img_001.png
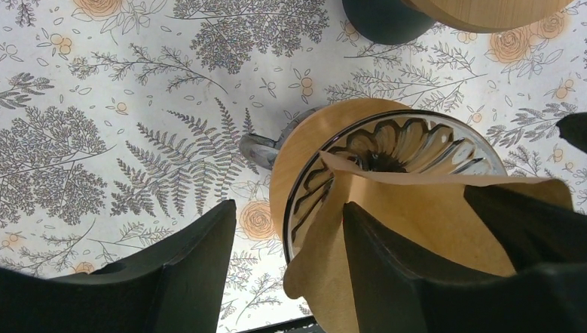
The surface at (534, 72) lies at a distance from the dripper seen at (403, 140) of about 9.9 in.
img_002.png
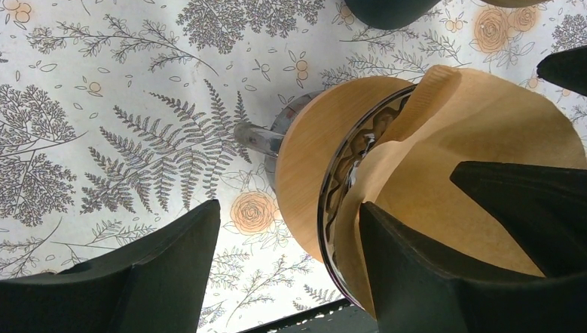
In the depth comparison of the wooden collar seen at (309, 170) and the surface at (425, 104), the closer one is the surface at (425, 104).
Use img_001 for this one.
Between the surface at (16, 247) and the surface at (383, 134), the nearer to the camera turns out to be the surface at (383, 134).
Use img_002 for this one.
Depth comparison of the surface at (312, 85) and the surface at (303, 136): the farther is the surface at (312, 85).
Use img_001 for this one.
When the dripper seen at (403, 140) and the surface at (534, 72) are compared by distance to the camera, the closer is the dripper seen at (403, 140).
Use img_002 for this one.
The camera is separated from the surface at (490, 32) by 12.4 in.
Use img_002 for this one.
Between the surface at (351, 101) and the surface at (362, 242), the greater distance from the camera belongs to the surface at (351, 101).
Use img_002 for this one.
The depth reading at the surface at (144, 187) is 10.4 in.
